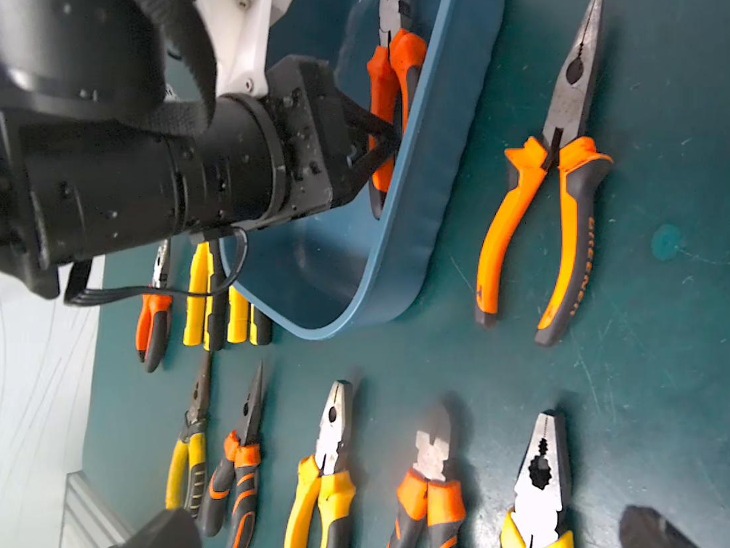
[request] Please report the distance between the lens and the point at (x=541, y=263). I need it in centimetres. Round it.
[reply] About 24 centimetres
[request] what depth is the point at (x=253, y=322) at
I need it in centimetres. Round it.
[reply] About 40 centimetres
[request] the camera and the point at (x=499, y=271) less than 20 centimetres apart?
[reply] No
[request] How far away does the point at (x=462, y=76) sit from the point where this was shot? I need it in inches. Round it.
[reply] About 10 inches
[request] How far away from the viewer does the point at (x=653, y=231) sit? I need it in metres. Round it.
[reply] About 0.20 metres
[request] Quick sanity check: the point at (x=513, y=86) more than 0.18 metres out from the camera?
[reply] Yes
